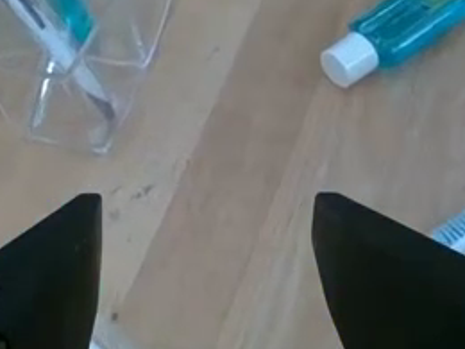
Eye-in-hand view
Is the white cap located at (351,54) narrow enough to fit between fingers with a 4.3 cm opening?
Yes.
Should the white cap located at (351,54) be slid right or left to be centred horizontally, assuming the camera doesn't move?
Left.
